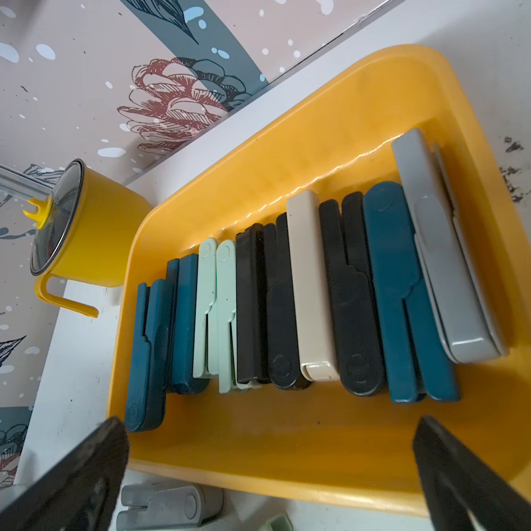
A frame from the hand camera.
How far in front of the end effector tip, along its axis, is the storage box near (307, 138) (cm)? about 21.0 cm
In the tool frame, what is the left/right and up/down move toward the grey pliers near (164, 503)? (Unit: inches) left: 3.9 in, down: 8.8 in
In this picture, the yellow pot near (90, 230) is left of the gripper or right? left
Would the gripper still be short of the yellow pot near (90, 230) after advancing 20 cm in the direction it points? yes
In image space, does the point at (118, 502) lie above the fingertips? no
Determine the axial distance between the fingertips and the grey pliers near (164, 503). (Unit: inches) about 3.6 in
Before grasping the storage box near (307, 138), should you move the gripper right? yes
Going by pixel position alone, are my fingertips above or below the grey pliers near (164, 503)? above
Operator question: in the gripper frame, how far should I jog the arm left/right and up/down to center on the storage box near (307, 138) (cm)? right: 3.0 cm, up: 6.3 cm
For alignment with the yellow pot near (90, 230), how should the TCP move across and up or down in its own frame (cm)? left: 24.9 cm, down: 5.8 cm
